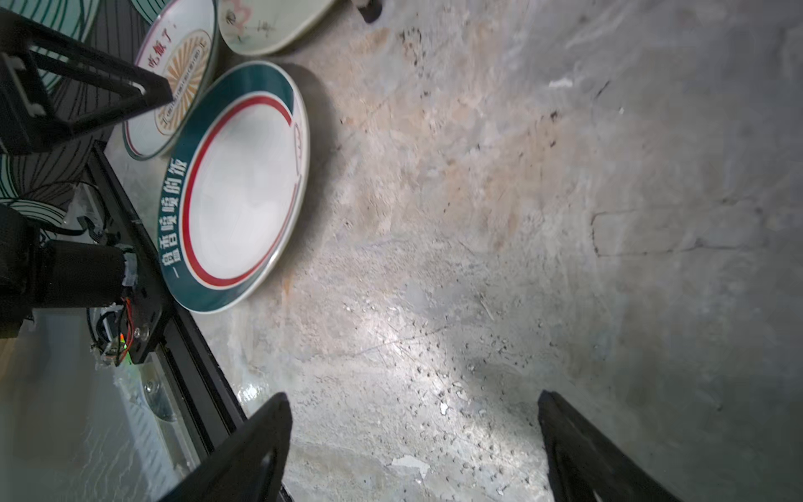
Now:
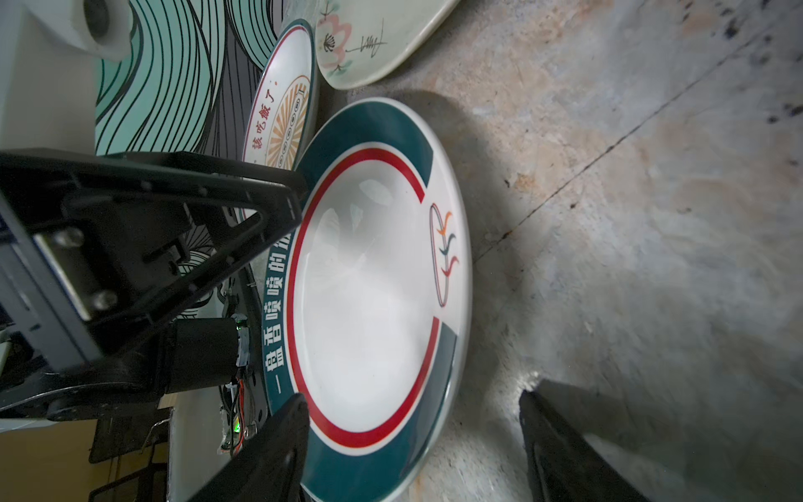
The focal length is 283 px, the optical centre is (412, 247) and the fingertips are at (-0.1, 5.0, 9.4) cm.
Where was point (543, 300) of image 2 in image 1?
[351, 175]
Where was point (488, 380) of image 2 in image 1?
[326, 221]
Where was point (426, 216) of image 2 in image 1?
[292, 131]
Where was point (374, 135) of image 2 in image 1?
[261, 87]
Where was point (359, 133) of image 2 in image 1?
[250, 85]
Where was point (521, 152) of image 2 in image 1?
[348, 106]
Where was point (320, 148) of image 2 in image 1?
[217, 95]
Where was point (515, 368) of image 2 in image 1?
[338, 211]
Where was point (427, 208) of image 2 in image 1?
[292, 127]
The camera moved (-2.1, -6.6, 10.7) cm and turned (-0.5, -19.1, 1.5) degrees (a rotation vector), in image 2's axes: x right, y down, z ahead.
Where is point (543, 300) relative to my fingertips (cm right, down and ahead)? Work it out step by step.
Match in image 1: (351, 175)
Lens distortion: small, but non-square pixels can throw off triangulation
Depth by eye ≈ 9.8 cm
Right of the camera = (x − centre x) × depth ÷ focal length = (543 − 412) × 9.8 ÷ 283 = 4.5 cm
Down from the camera = (y − centre y) × depth ÷ focal length = (300 − 247) × 9.8 ÷ 283 = 1.8 cm
Offset = (right, down, depth) − fingertips = (4.5, 1.8, 9.8) − (-0.1, 5.0, 9.4) = (4.6, -3.2, 0.4) cm
Would the fingertips close on that exact spot? no
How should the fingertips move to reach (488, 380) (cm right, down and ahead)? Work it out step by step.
Match in image 1: (326, 221)
Lens distortion: small
Without the rotation = (326, 221) rotated by (0.5, 19.1, -1.5) degrees = (422, 221)
Shift in y = 221 − 380 = -159 px
Pixels from centre = 221 − 247 = -26 px
Depth = (focal length × move down − pixels from centre × move ahead) ÷ shift = (283 × (-6.6) − (-26) × 10.7) ÷ (-159) = (-1867.8 − (-278.2)) ÷ (-159) = -1589.6 ÷ (-159) = 10.0 cm
Right of the camera ≈ 2.7 cm
Down from the camera ≈ 4.4 cm
Offset = (right, down, depth) − fingertips = (2.7, 4.4, 10.0) − (-0.1, 5.0, 9.4) = (2.8, -0.6, 0.6) cm
Would the fingertips close on that exact spot? maybe
